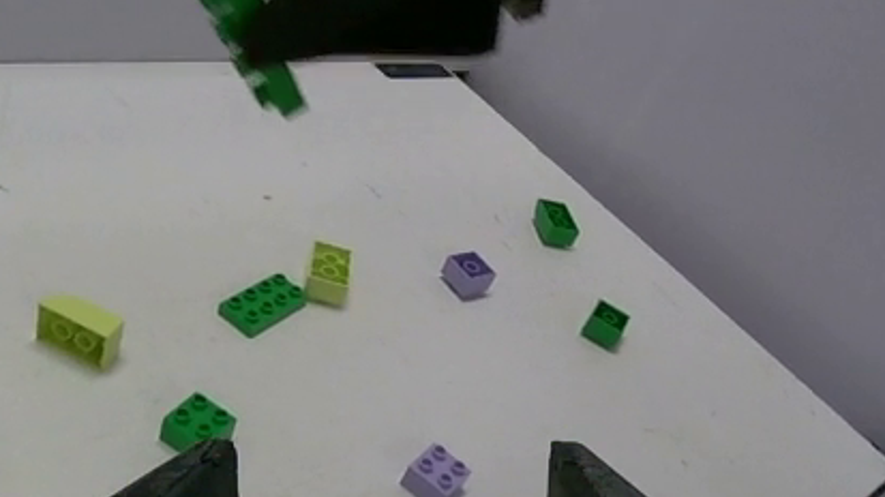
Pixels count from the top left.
Operator: Figure out whether the dark green lego seen at (x=556, y=228) or the yellow-green lego seen at (x=80, y=328) is nearer the camera. Tell me briefly.
Robot: The yellow-green lego.
Operator: Measure the yellow-green lego seen at (x=80, y=328) for me, longest side. Tell me briefly.
Robot: Roughly 53mm.
